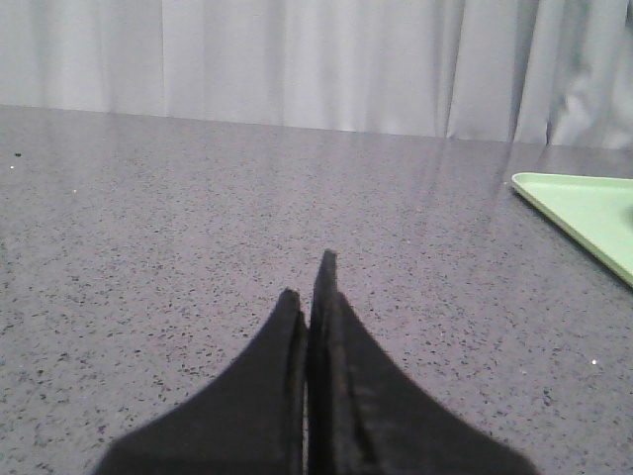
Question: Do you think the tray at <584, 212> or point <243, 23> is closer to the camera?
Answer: tray at <584, 212>

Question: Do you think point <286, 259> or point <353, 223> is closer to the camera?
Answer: point <286, 259>

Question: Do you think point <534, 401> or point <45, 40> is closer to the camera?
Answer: point <534, 401>

